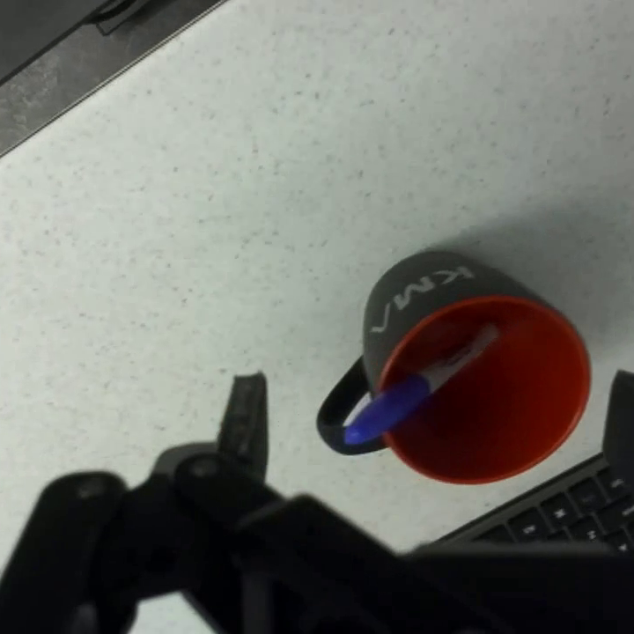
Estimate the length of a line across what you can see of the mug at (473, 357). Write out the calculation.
Actual size ~ 9.1 cm
Opposite edges: (424, 473), (509, 277)
Apparent size = sqrt((509 - 424)**2 + (473 - 277)**2) = 214 px
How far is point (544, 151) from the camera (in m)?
0.316
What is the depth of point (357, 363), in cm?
33.1
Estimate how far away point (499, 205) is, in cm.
32.5
